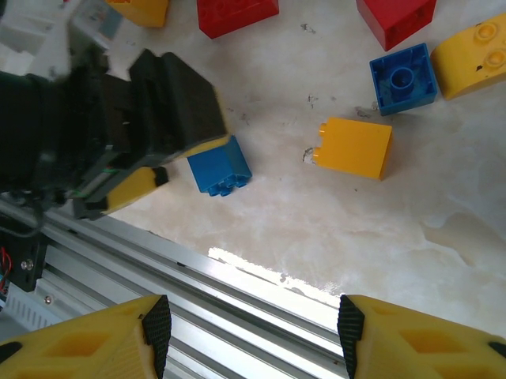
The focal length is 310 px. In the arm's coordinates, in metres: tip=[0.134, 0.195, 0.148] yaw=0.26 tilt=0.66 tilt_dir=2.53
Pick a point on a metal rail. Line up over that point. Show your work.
Metal rail: pixel (254, 295)
Where the gripper would land: (342, 249)
Gap right in the image ≈ -0.069 m
Gap up in the image ≈ -0.041 m
Image right, in the arm's axes = (cos(yaw), sin(yaw)) = (cos(0.26), sin(0.26)) = (0.966, 0.257)
Image up, in the arm's axes = (-sin(yaw), cos(yaw)) = (-0.257, 0.966)
Move = gap right × image right + gap up × image up = -0.069 × (0.966, 0.257) + (-0.041) × (-0.257, 0.966) = (-0.056, -0.057) m
Target = tip + move = (0.134, 0.195) + (-0.056, -0.057) = (0.078, 0.138) m
Length of the move = √((-0.056)² + (-0.057)²) = 0.080 m
Lined up before the move (within 0.02 m)? 0.080 ≥ 0.02, so no
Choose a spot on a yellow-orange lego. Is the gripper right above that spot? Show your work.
Yellow-orange lego: pixel (355, 145)
Where the gripper would land: (342, 249)
Gap right in the image ≈ 0.015 m
Gap up in the image ≈ 0.067 m
Image right, in the arm's axes = (cos(yaw), sin(yaw)) = (cos(0.26), sin(0.26)) = (0.966, 0.257)
Image up, in the arm's axes = (-sin(yaw), cos(yaw)) = (-0.257, 0.966)
Move = gap right × image right + gap up × image up = 0.015 × (0.966, 0.257) + 0.067 × (-0.257, 0.966) = (-0.003, 0.069) m
Target = tip + move = (0.134, 0.195) + (-0.003, 0.069) = (0.131, 0.264) m
Length of the move = √((-0.003)² + 0.069²) = 0.069 m
Lined up (within 0.02 m)? 0.069 ≥ 0.02, so no
